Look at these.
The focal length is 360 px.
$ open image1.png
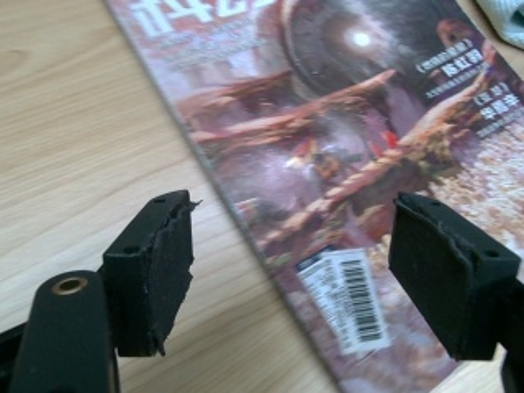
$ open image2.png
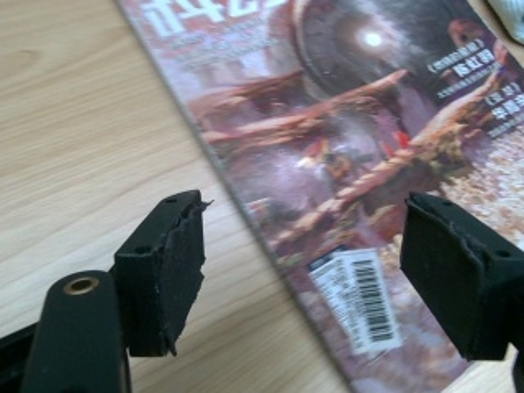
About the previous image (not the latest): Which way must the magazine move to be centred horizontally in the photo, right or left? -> left
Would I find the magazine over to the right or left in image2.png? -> right
